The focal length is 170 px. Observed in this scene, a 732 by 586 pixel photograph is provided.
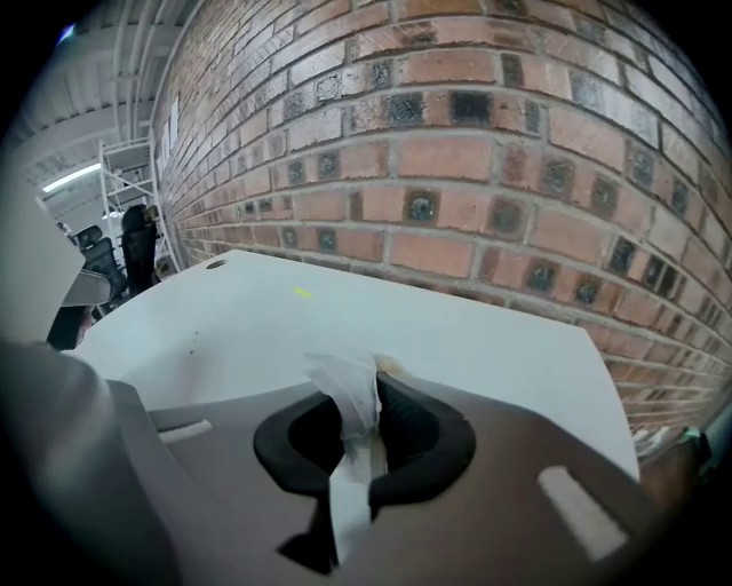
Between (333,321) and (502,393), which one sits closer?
(502,393)

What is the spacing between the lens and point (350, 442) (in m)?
0.094

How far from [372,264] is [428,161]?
0.163 meters

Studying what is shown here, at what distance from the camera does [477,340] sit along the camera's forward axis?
155 mm

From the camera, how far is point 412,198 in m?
0.198

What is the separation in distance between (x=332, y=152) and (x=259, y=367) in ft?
0.930

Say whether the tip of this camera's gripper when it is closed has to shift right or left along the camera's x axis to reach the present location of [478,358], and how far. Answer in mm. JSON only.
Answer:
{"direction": "right", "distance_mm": 109}

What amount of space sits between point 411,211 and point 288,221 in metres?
0.238

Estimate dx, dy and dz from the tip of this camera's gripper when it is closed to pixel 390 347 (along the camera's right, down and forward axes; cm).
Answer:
(2.8, 0.0, 4.7)

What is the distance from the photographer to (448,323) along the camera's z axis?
179 mm

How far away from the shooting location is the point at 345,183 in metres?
0.226

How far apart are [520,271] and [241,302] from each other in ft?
1.223

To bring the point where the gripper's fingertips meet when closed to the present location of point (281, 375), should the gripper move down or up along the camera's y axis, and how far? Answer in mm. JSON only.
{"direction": "down", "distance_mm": 18}

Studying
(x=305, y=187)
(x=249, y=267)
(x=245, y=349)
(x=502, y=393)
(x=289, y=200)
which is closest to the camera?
(x=502, y=393)

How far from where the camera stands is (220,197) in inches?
15.58

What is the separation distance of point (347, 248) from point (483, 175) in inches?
8.47

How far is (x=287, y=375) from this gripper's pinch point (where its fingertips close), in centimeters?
6.4

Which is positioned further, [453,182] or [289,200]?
[289,200]

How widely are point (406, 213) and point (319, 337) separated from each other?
0.597 feet

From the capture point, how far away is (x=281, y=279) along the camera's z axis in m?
0.269

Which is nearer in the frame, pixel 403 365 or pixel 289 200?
pixel 403 365

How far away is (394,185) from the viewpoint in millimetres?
200

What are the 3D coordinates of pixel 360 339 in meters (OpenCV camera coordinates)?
(-0.006, 0.048, 0.162)

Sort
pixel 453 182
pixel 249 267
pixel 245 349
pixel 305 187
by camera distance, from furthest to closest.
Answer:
pixel 249 267 > pixel 305 187 > pixel 453 182 > pixel 245 349

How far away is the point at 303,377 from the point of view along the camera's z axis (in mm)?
126

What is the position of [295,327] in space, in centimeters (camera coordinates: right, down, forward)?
(-7.7, 4.1, 17.5)

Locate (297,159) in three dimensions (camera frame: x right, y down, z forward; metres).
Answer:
(-0.117, -0.218, 0.238)
